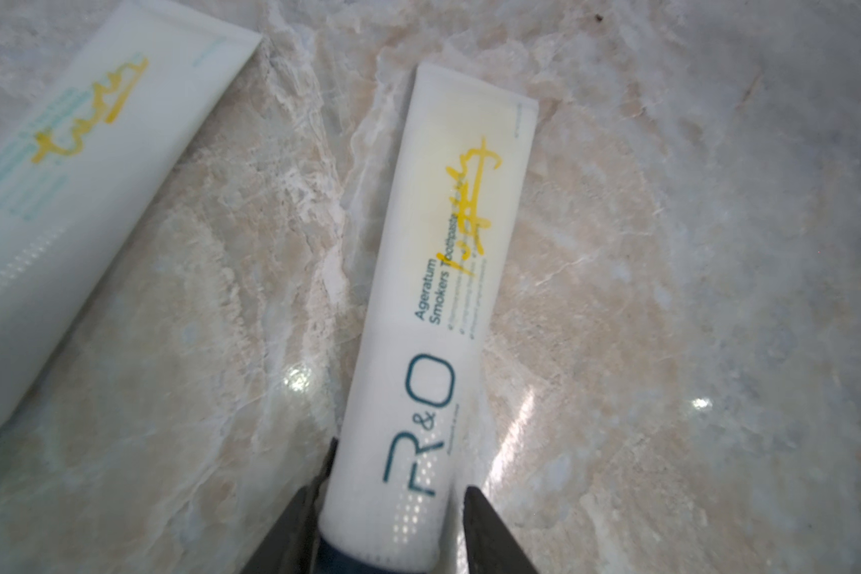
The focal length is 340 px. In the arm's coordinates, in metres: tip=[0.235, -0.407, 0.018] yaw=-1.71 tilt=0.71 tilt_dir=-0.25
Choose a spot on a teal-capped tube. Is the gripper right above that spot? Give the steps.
Teal-capped tube: pixel (45, 209)
Where the gripper would land: (393, 494)
Gap right in the image ≈ -0.088 m
Gap up in the image ≈ 0.067 m
Image right, in the arm's axes = (cos(yaw), sin(yaw)) = (cos(-1.71), sin(-1.71)) = (-0.139, -0.990)
Image up, in the arm's axes = (-sin(yaw), cos(yaw)) = (0.990, -0.139)
Move = gap right × image right + gap up × image up = -0.088 × (-0.139, -0.990) + 0.067 × (0.990, -0.139) = (0.079, 0.078) m
New position = tip + move = (0.235, -0.407) + (0.079, 0.078) = (0.314, -0.329) m
Distance to move = √(0.079² + 0.078²) = 0.111 m
Lined up (within 0.02 m)? 0.111 ≥ 0.02, so no
